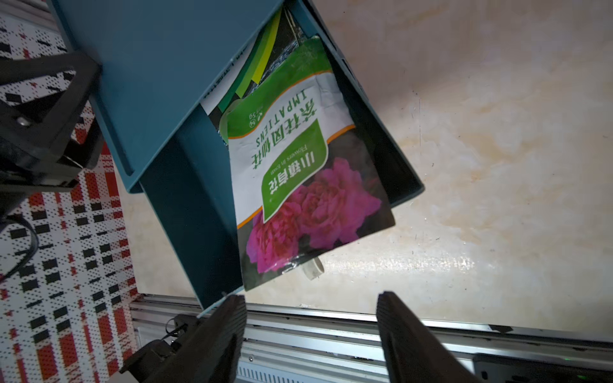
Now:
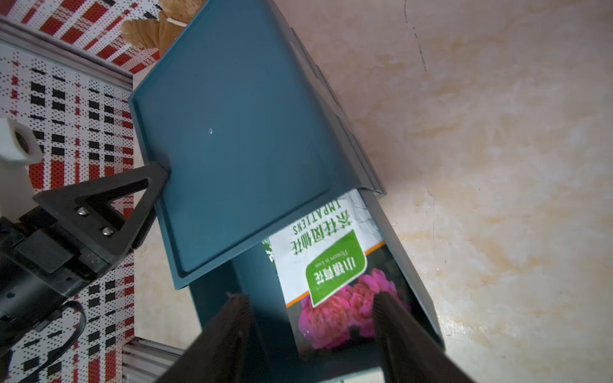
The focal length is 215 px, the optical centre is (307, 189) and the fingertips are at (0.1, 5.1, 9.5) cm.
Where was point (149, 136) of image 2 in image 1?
[73, 28]
